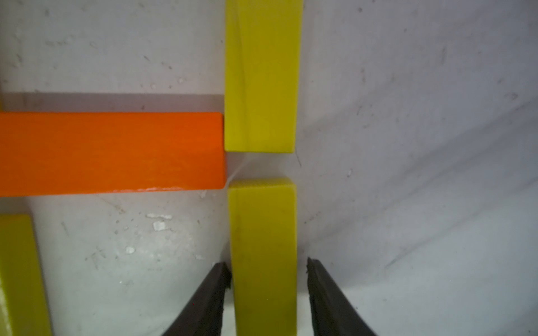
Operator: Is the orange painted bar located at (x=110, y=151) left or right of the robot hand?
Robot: left
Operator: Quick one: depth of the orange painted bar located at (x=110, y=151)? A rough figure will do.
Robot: approx. 7 centimetres
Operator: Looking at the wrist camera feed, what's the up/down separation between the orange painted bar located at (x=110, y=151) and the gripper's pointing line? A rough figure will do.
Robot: up by 6 centimetres
